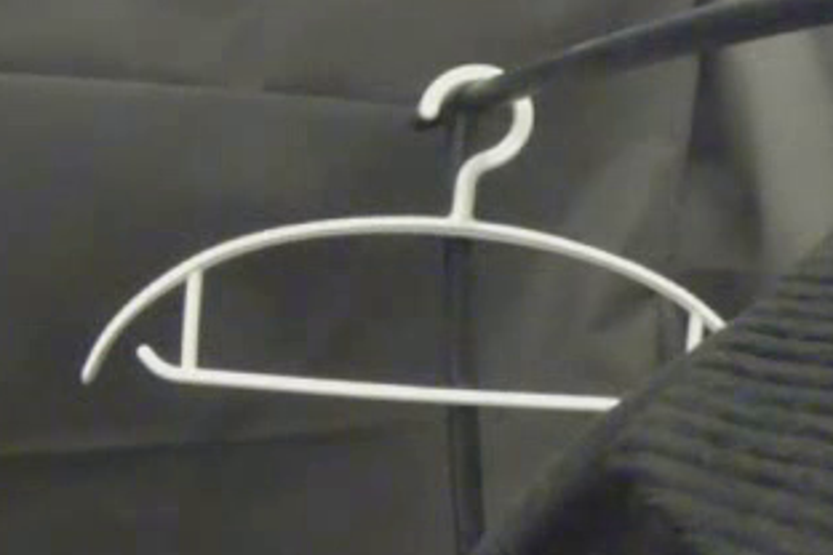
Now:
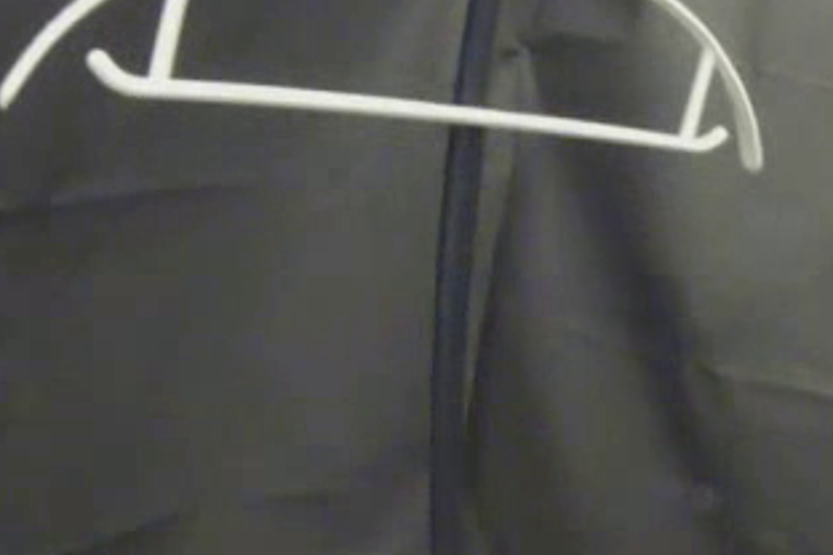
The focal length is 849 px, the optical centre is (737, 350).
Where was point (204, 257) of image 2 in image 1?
[362, 484]
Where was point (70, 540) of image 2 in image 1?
out of view
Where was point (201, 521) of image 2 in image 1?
out of view
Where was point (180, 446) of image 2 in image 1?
out of view
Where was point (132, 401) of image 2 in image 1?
out of view
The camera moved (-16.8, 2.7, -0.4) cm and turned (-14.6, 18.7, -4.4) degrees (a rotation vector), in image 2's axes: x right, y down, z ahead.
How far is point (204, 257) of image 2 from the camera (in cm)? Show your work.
In image 1: (362, 484)
Lens distortion: too large to triangulate
Depth by eye: about 72.5 cm
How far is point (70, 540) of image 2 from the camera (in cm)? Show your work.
In image 1: out of view, so can't triangulate
Depth by eye: about 63.4 cm
